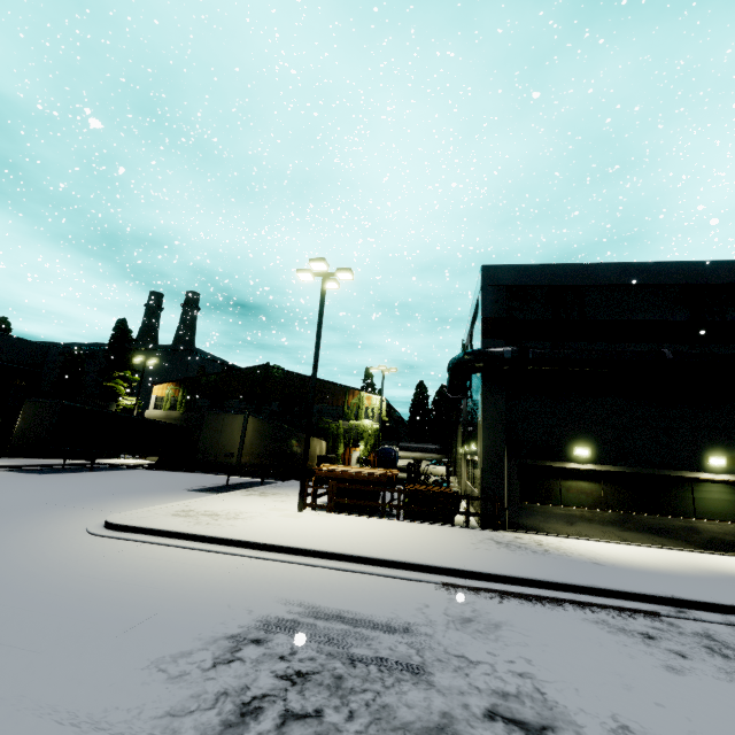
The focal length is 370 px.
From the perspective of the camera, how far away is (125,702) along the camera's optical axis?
388 centimetres

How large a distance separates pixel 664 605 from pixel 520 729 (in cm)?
594

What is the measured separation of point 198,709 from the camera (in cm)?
386

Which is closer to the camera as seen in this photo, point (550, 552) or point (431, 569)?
point (431, 569)

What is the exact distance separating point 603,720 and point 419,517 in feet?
34.1

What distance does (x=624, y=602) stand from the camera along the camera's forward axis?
7.63m

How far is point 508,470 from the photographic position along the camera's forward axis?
14602mm

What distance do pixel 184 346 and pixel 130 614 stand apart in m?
55.8

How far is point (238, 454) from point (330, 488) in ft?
22.6

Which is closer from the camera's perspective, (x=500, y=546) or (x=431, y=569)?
(x=431, y=569)

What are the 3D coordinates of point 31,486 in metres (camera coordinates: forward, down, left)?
(16.73, 5.41, 15.30)

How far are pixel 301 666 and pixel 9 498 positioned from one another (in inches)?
605

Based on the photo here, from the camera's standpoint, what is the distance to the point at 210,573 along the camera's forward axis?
7.73 meters

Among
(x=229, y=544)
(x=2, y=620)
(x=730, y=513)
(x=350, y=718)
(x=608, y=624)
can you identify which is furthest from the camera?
(x=730, y=513)

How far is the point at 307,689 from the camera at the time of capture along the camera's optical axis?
4293mm

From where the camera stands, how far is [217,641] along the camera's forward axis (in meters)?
5.16

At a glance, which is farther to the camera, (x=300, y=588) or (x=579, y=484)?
(x=579, y=484)

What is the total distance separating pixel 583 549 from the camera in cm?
1130

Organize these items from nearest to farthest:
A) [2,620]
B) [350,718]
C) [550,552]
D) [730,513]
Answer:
[350,718] → [2,620] → [550,552] → [730,513]

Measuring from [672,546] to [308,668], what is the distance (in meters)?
14.6

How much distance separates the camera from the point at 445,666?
496 cm

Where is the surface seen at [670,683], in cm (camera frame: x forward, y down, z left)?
(497, 428, -409)

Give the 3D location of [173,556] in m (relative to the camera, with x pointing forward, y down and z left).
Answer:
(8.62, 4.43, 4.54)
